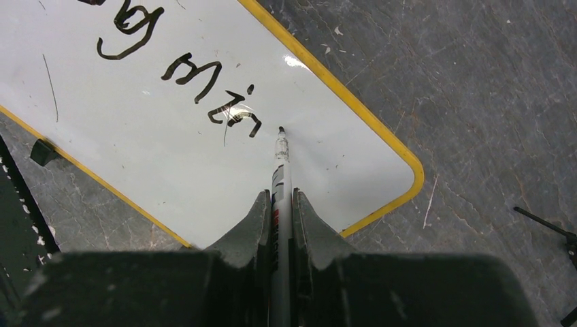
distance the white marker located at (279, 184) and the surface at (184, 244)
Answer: About 0.176 meters
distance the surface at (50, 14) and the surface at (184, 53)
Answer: About 0.094 meters
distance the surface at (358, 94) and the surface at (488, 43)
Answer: About 0.190 meters
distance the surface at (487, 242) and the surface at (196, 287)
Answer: About 0.444 meters
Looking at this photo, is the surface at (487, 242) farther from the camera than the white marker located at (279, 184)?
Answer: Yes
